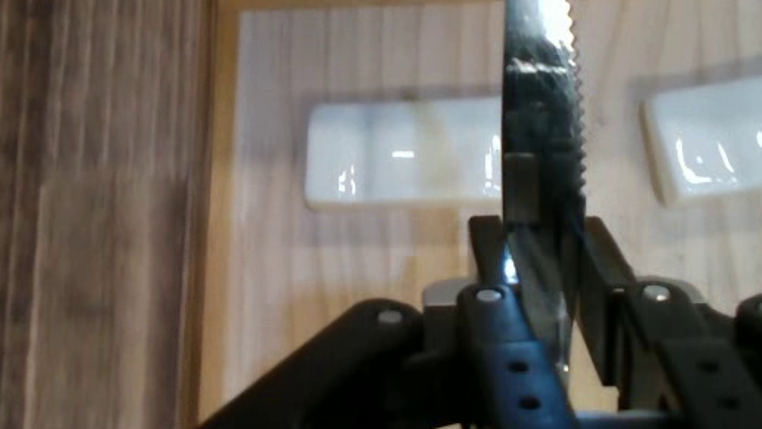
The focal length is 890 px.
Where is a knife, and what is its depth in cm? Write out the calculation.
Pixel: (542, 129)
Endpoints: (501, 115), (580, 115)
Size in pixels = 580 - 501 = 79 px
Real size ~ 1.4 cm
Depth = focal length * real size / size in pixels = 890 * 1.4 / 79 = 15.8 cm
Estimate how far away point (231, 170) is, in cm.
38.8
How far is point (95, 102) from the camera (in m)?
0.285
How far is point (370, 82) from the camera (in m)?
0.384
